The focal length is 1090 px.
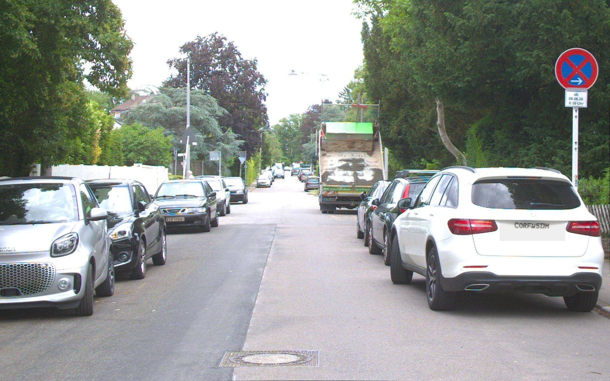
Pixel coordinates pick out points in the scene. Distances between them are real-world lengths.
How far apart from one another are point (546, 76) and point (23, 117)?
12.1 metres

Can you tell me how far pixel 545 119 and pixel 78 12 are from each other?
1260 centimetres

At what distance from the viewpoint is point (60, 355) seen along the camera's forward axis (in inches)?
371

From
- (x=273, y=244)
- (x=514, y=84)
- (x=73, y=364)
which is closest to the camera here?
(x=73, y=364)

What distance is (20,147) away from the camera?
2453cm

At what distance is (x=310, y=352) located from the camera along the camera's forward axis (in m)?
9.20

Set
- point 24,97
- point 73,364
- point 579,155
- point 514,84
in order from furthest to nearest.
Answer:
point 514,84
point 579,155
point 24,97
point 73,364

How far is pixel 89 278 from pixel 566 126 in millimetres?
17509

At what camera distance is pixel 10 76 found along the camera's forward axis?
21.8m

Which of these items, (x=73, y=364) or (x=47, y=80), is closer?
(x=73, y=364)

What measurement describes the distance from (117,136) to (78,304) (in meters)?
24.6

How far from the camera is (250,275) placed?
1650cm

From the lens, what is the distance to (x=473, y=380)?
8206 mm

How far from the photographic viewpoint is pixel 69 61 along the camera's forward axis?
66.4 feet

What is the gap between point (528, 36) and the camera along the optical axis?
26413 millimetres

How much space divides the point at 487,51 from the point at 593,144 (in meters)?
3.26

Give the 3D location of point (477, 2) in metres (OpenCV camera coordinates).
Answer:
(4.31, -4.55, 26.99)

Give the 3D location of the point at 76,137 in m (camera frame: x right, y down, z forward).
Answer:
(-5.22, -1.14, 25.10)

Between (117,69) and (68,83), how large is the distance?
1648 mm

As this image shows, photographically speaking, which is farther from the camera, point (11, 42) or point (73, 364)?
point (11, 42)

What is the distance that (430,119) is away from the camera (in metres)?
41.4

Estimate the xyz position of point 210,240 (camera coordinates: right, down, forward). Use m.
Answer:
(-2.15, 1.25, 25.26)

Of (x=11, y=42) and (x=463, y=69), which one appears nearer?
(x=11, y=42)
